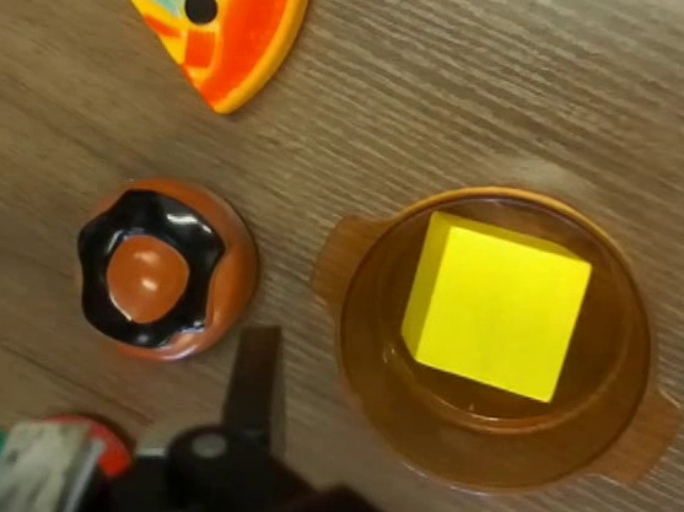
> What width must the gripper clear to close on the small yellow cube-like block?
0.047 m
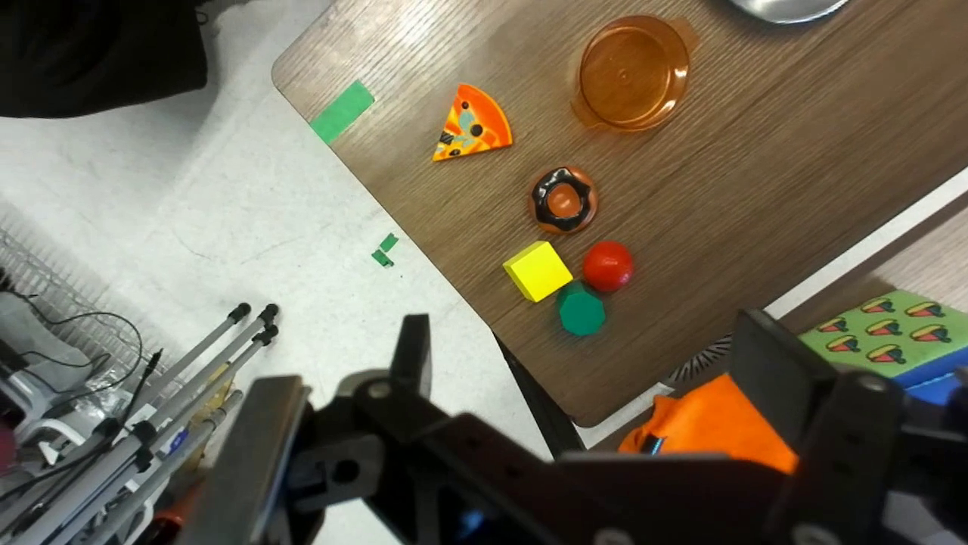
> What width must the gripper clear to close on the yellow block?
0.044 m
